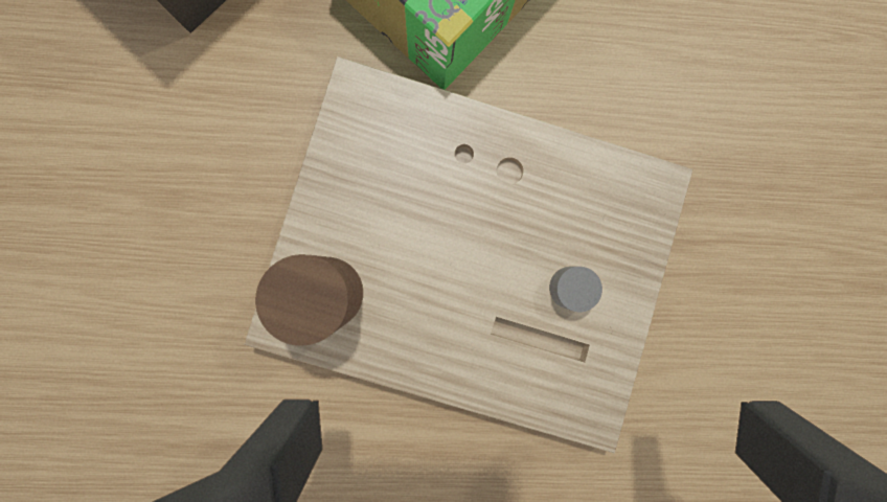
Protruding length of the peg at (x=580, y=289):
1.0 cm
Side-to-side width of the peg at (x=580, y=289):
1.7 cm
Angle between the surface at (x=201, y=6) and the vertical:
0°
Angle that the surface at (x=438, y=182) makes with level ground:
0°
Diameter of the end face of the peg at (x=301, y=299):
2.7 cm
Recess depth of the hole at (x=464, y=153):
0.6 cm
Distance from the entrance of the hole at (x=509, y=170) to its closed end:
0.4 cm
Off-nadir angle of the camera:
3°
